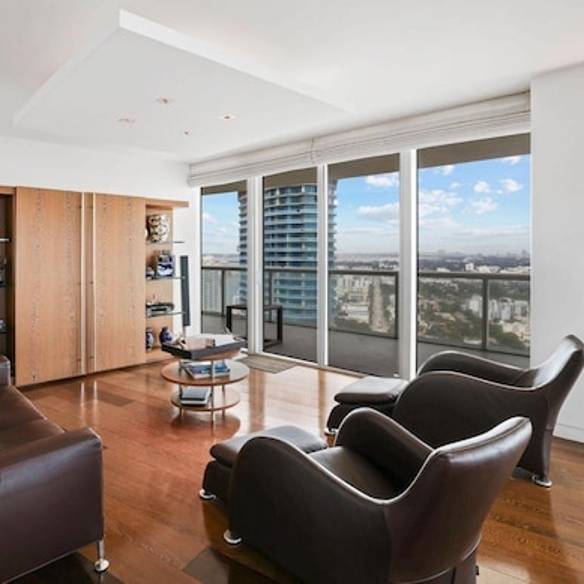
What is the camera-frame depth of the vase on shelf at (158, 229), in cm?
550.0
